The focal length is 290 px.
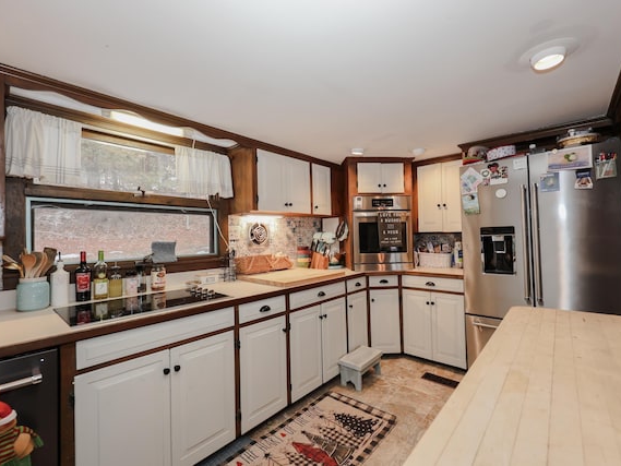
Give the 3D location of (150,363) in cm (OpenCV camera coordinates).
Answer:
(-80, 65, 148)

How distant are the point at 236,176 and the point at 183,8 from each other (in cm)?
154

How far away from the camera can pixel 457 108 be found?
1.97 metres

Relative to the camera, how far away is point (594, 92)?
69.6 inches

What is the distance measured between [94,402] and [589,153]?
3196mm

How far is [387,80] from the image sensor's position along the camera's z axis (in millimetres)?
1596

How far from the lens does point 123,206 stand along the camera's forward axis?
6.87 ft

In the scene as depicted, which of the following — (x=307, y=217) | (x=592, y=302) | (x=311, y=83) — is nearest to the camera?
(x=311, y=83)

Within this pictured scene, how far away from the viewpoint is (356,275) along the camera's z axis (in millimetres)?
2836

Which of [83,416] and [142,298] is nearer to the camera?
[83,416]

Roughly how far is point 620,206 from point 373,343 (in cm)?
222

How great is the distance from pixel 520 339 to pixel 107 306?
202cm

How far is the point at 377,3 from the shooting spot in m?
1.08

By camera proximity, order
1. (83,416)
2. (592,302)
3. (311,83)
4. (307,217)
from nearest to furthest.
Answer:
1. (83,416)
2. (311,83)
3. (592,302)
4. (307,217)

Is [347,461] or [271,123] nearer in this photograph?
[347,461]

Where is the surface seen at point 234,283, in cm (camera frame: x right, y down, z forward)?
(-63, 42, 244)

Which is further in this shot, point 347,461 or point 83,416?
point 347,461

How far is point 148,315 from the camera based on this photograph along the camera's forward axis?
4.85ft

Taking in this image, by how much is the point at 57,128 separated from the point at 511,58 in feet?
8.13

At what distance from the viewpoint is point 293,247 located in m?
3.19

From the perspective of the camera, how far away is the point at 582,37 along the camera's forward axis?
4.13 feet

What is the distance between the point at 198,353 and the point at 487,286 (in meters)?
2.23

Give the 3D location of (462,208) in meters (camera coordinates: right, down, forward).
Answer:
(1.33, -0.21, 2.51)
